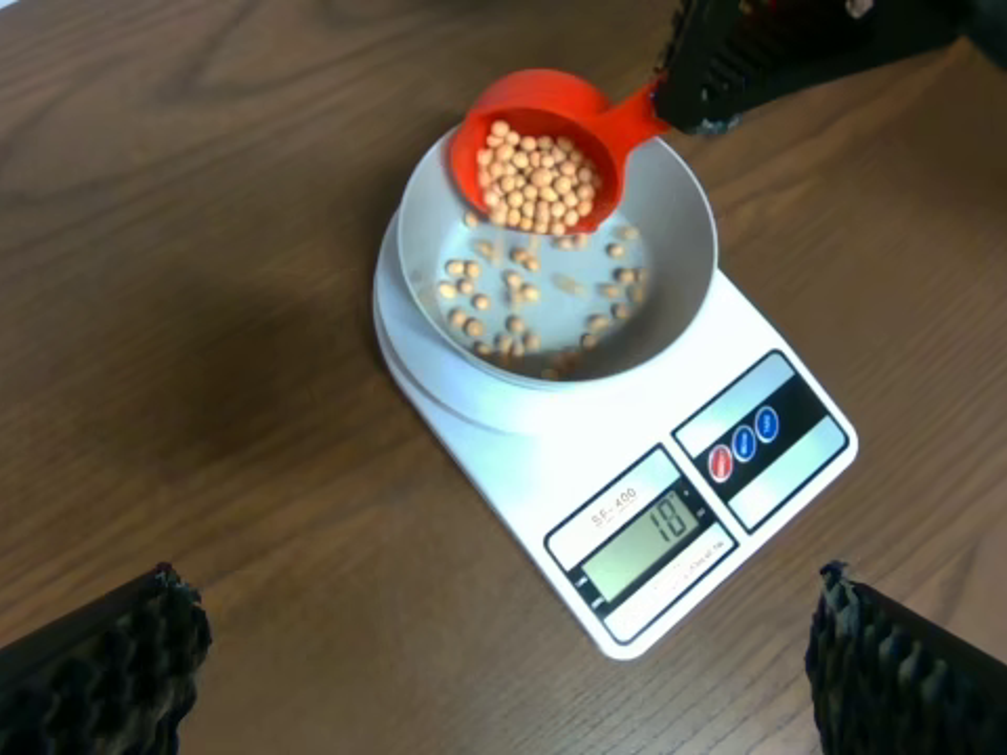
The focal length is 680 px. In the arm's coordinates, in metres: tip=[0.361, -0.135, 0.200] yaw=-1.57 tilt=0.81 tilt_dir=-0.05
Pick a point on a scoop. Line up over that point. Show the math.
Scoop: pixel (546, 103)
Going straight down, the gripper lands at: (482, 623)
Offset right in the picture ≈ 0.016 m
Offset up in the picture ≈ 0.161 m
Picture right, in the arm's axes = (cos(yaw), sin(yaw)) = (cos(-1.57), sin(-1.57)) = (0.001, -1.000)
Picture up, in the arm's axes = (-sin(yaw), cos(yaw)) = (1.000, 0.001)
Move = offset right · picture right + offset up · picture up = 0.016 · (0.001, -1.000) + 0.161 · (1.000, 0.001) = (0.161, -0.016) m
Target = tip + move = (0.361, -0.135) + (0.161, -0.016) = (0.522, -0.151) m
Distance to move = √(0.161² + (-0.016)²) = 0.162 m
Lined up to begin with (within 0.02 m)? 0.162 ≥ 0.02, so no
